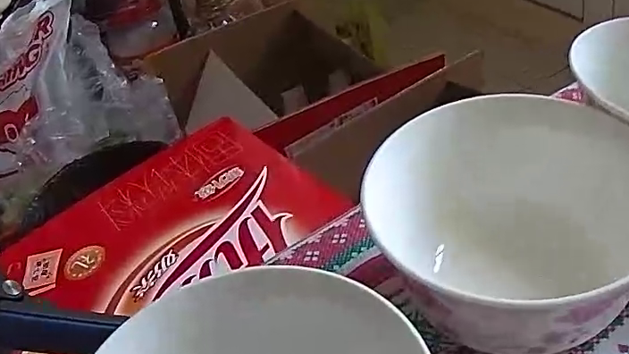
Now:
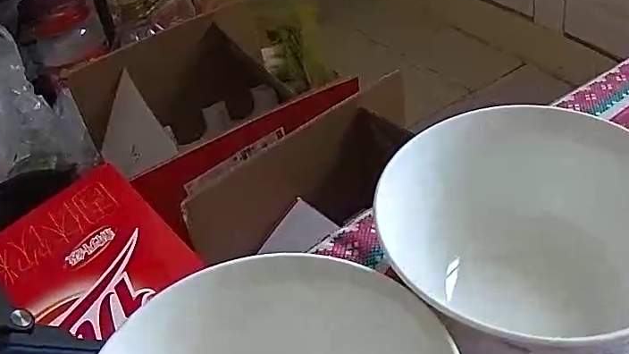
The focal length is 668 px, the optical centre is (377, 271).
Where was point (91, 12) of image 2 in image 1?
[163, 5]
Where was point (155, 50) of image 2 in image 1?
[240, 34]
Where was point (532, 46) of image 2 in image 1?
hidden
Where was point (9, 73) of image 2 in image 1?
[94, 54]
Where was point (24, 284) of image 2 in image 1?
[151, 217]
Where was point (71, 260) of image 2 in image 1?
[198, 195]
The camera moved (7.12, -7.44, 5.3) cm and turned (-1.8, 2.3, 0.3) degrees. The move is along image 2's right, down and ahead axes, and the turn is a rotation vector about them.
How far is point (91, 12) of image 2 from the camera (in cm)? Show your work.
Match in image 1: (163, 5)
Lens distortion: too large to triangulate
Depth ~ 118.6 cm
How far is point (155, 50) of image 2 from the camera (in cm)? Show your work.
Match in image 1: (240, 34)
Lens distortion: too large to triangulate
Depth ~ 90.0 cm
